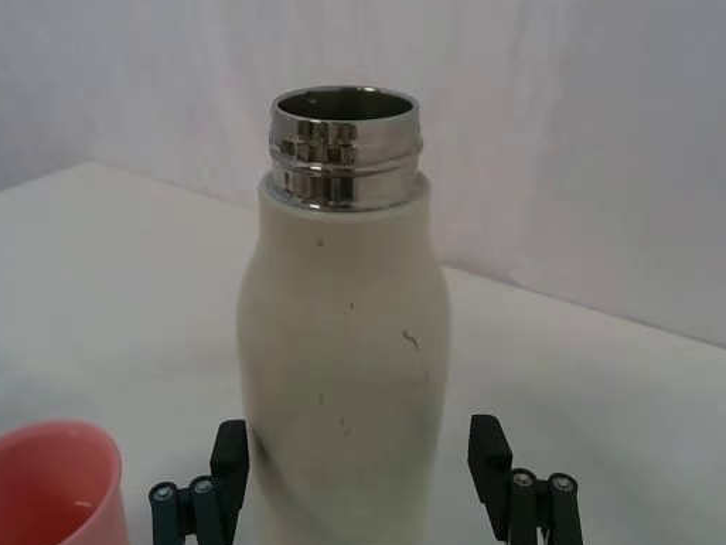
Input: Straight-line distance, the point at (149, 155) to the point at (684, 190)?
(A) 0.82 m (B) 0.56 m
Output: B
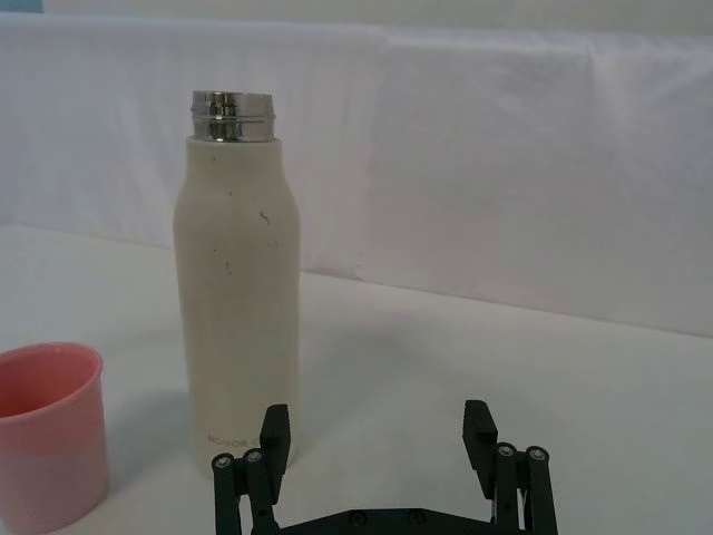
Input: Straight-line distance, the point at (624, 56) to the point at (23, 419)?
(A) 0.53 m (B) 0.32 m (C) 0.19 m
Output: A
